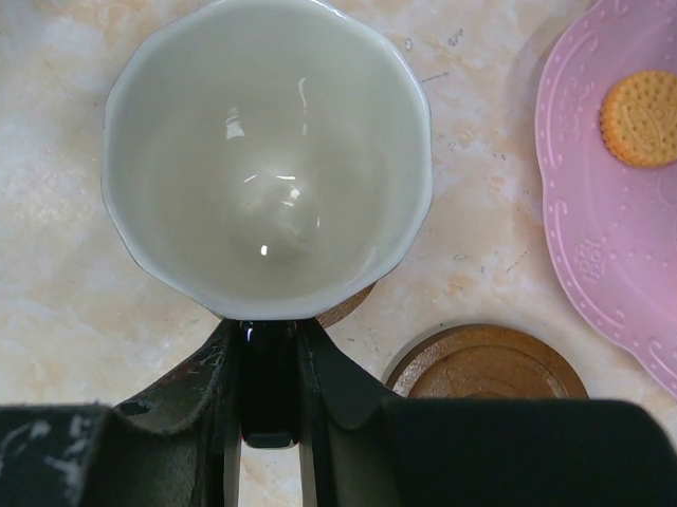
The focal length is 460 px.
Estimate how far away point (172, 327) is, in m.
0.237
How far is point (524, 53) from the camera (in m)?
0.241
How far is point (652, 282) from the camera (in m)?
0.237
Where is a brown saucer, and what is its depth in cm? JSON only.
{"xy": [475, 361], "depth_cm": 23.0}
